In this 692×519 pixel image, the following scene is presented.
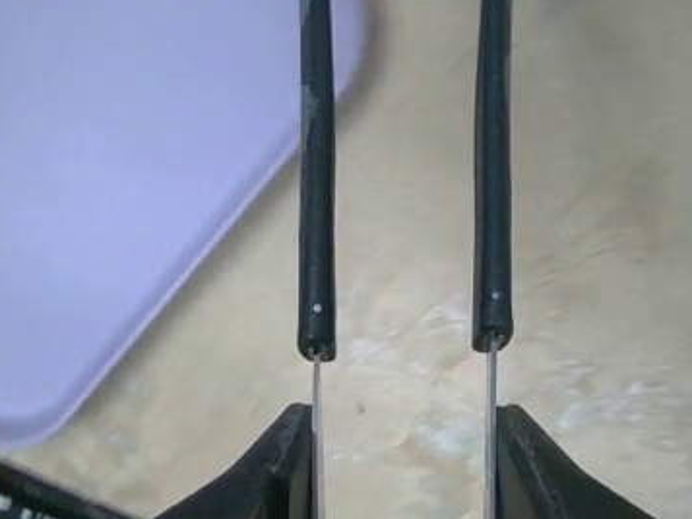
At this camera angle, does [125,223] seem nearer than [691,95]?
No

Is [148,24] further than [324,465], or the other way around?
[324,465]

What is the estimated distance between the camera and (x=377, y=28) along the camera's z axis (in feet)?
0.892

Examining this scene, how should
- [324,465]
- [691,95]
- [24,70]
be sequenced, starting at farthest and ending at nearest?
[324,465], [24,70], [691,95]

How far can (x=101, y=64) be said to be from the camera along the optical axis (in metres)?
0.286

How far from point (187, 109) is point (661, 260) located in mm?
164

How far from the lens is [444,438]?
302mm

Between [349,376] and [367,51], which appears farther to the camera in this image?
[349,376]

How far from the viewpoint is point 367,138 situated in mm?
281

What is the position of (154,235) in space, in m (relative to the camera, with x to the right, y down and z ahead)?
(-0.065, -0.008, 0.296)

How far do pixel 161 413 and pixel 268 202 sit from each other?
0.300ft

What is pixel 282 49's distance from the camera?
0.275 m

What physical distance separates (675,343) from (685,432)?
34mm

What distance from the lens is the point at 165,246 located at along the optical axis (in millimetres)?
297

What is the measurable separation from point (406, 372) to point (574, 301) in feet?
0.211

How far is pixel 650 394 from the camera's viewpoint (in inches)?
11.27

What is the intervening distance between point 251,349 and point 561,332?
0.110 m

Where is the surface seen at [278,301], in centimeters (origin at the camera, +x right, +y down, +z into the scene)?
(-2.3, 1.5, 29.9)

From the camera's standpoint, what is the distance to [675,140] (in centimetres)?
26.6

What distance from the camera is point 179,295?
304mm

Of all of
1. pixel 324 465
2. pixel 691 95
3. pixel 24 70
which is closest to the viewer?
pixel 691 95

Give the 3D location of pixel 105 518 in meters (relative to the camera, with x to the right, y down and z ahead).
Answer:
(-0.094, 0.102, 0.332)

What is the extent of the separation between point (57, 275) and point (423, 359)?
132 mm
